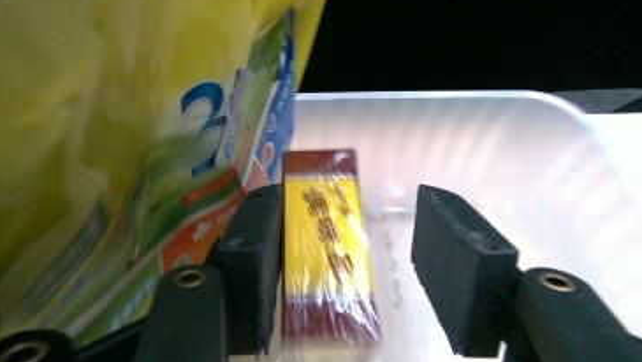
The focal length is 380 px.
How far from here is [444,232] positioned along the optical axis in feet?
0.273

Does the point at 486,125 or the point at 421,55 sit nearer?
the point at 486,125

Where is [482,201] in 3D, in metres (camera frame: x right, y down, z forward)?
(0.104, 0.013, 0.250)

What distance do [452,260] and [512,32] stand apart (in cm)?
88.9

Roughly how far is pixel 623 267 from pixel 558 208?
43 mm

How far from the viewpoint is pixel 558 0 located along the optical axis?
0.772 metres

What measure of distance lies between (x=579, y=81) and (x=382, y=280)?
0.946m

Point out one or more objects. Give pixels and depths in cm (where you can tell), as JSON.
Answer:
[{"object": "tub floor", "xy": [502, 143], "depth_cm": 21.6}, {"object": "pouch", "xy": [97, 108]}]

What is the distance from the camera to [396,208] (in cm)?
25.5

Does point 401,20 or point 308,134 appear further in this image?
point 401,20

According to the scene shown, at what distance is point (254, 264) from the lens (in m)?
0.068

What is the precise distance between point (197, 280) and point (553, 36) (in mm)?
975

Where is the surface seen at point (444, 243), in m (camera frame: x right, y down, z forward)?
(0.027, 0.014, 0.083)

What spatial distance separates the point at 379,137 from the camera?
0.697 ft

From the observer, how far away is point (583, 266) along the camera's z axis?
19.4cm

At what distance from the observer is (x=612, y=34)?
2.737ft

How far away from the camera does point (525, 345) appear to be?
65 millimetres

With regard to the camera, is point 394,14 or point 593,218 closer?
point 593,218
